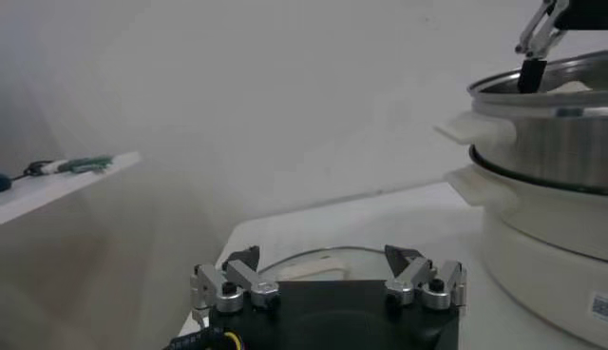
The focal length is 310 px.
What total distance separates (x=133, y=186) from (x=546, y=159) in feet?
2.336

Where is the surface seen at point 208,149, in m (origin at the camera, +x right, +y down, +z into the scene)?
(-0.205, -0.059, 0.650)

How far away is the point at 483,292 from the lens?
347 millimetres

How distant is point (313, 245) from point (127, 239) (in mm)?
463

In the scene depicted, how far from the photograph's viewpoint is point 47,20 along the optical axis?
22.74 inches

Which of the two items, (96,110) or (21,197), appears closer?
(21,197)

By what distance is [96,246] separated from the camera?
716 millimetres

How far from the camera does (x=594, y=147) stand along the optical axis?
8.34 inches

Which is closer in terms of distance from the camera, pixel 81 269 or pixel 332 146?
pixel 332 146

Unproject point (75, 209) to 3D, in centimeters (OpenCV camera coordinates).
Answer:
(-51.6, 7.0, 68.9)

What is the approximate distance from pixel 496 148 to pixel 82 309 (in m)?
0.946

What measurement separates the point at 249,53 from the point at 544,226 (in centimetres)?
53.4

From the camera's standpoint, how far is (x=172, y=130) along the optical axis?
0.639m

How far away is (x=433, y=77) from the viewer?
23.89 inches

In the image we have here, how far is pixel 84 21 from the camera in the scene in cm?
57.7

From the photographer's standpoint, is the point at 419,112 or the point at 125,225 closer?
the point at 419,112

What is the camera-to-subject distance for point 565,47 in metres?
0.583

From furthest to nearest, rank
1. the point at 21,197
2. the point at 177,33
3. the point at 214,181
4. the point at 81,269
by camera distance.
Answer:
the point at 81,269, the point at 214,181, the point at 177,33, the point at 21,197

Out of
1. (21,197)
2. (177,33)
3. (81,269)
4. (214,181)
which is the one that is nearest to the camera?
(21,197)

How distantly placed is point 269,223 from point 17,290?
0.656m

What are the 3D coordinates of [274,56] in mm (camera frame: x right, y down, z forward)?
(-63, -232, 596)

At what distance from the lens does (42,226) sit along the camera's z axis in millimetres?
701

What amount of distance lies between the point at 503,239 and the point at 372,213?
28.5cm
